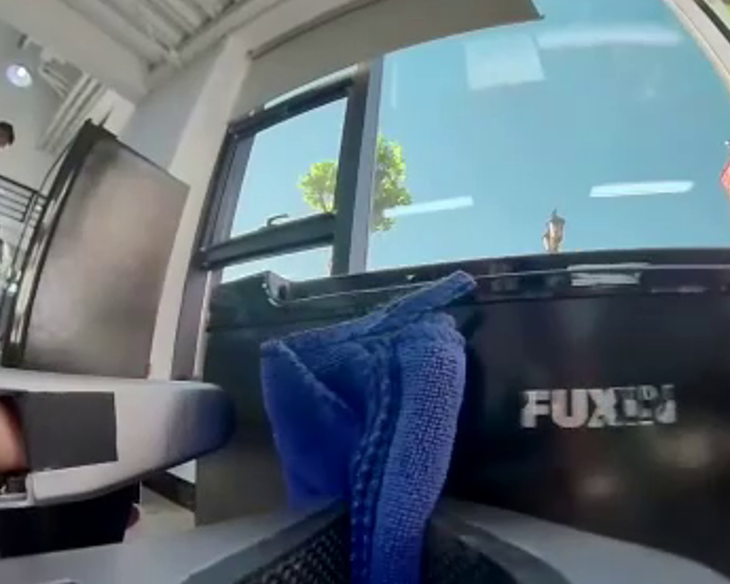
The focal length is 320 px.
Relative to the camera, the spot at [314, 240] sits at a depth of one hundred thirty-two centimetres.
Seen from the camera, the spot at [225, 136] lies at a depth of one hundred eighty-three centimetres.
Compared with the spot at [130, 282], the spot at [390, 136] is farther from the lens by sixty-six centimetres.
